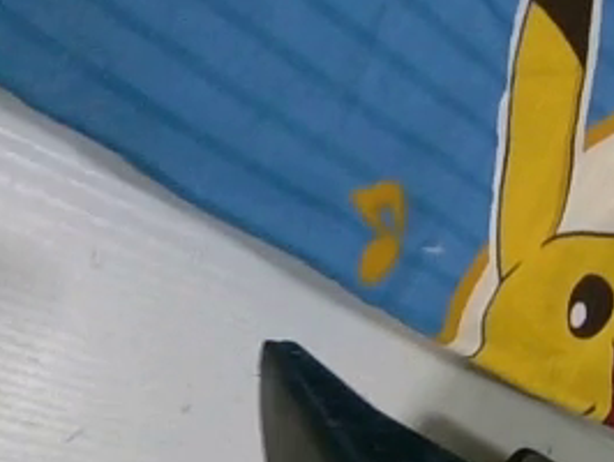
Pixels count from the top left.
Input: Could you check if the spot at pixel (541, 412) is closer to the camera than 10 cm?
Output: no
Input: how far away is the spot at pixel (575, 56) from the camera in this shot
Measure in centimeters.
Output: 23.4
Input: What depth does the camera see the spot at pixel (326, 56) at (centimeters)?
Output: 19.2
